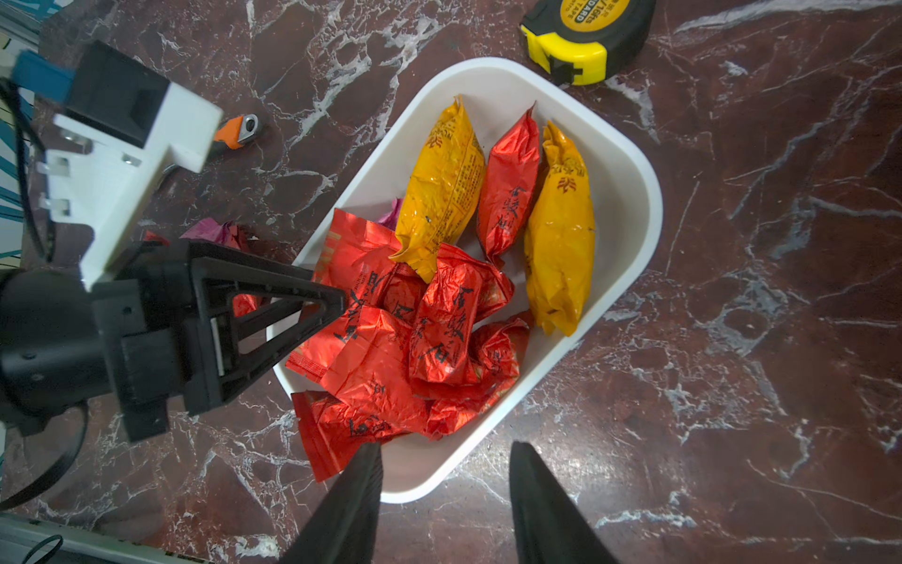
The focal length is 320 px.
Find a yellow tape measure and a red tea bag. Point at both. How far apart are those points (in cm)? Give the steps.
Yellow tape measure: pixel (584, 36), depth ≈ 20.3 cm
Red tea bag: pixel (515, 157), depth ≈ 19.5 cm
Difference across the image ≈ 8.8 cm
Depth difference = 20.3 - 19.5 = 0.8 cm
Straight-line distance = sqrt(difference across the image^2 + depth difference^2) = sqrt(8.8^2 + 0.8^2) = 8.8 cm
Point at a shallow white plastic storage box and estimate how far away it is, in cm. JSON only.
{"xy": [499, 87], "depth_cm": 19.5}
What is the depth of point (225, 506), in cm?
31.2
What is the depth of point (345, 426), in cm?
21.2
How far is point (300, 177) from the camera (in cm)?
31.5
